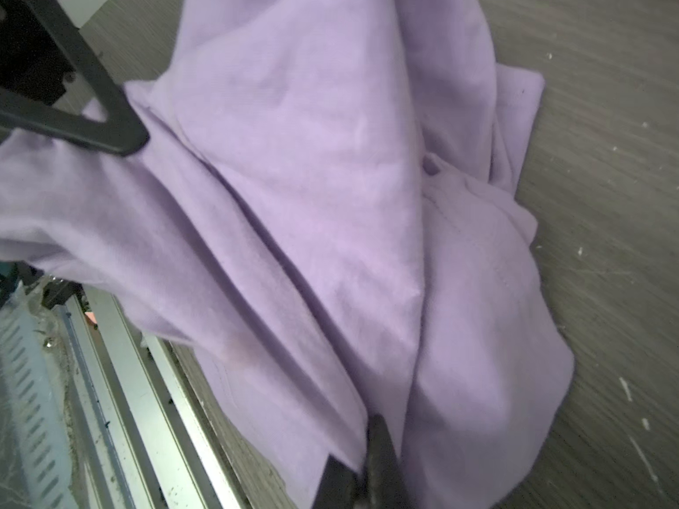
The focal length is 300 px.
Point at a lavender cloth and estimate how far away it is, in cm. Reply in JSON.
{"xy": [311, 231], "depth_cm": 9.4}
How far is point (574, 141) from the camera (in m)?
0.168
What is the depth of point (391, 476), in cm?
6.7
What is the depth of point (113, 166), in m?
0.111
